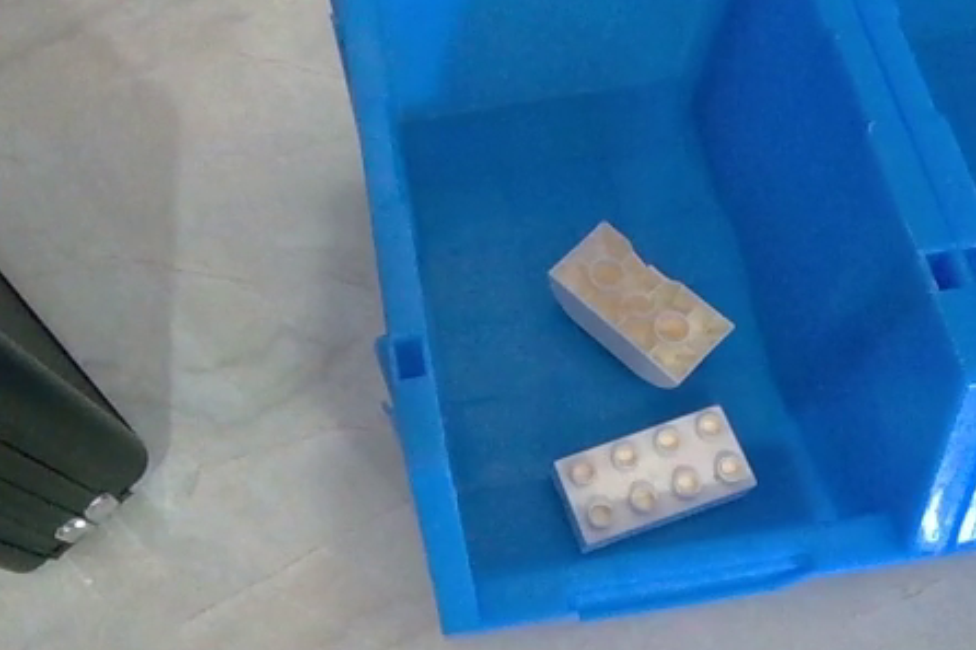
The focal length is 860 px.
> Is the cream-white lego near (642, 314) too wide relative to a 0.7 inches gripper opening? Reply YES or NO.
YES.
> In the displayed image, does the blue tray near (661, 51) lie down or up relative to the cream-white lego near (642, 314)?
Up.
> To get the cream-white lego near (642, 314) to the horizontal middle of the wrist-camera image, which way does it need to be moved sideways?
Left.
